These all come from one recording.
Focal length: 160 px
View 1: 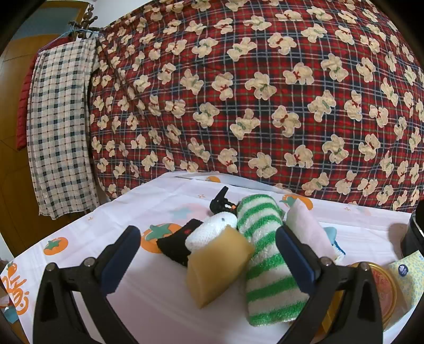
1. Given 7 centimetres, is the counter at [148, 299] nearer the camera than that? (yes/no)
No.
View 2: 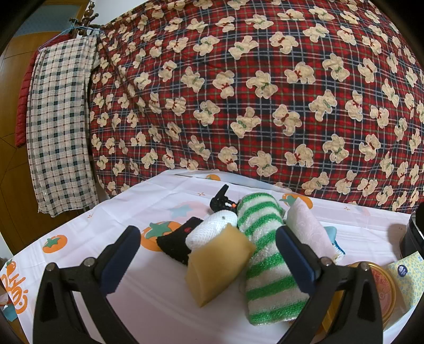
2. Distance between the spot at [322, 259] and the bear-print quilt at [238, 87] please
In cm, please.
39.2 centimetres.
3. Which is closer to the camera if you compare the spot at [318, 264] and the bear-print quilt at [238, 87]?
The spot at [318, 264].
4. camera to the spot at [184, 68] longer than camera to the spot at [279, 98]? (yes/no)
Yes.
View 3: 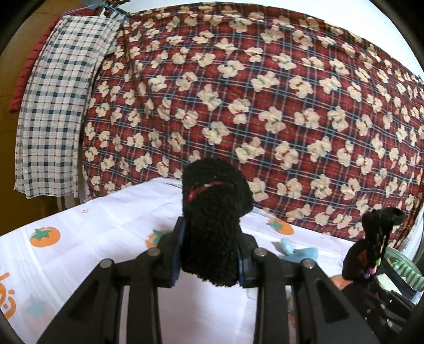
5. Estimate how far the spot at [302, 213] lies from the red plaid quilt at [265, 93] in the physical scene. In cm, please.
36.9 centimetres.
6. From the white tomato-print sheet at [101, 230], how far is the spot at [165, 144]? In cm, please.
38.0 centimetres.
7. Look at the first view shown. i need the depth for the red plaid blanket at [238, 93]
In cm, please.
35.1 centimetres.
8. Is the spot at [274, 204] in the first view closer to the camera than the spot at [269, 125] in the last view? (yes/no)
Yes.
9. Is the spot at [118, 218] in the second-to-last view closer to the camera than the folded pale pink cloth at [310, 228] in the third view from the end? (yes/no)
No.
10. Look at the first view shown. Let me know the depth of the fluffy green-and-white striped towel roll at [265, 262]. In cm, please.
14.9 centimetres.
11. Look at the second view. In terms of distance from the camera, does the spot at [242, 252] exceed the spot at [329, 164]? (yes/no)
No.
